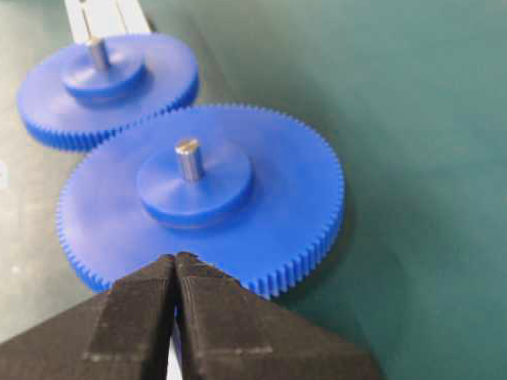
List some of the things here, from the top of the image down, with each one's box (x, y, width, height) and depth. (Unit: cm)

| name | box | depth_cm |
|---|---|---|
| blue plastic gear | [17, 34, 182, 117] | 42.3 |
| metal pin | [86, 36, 25, 35] | 41.1 |
| blue plastic gear | [57, 105, 287, 193] | 32.7 |
| metal pin | [175, 138, 29, 43] | 32.1 |

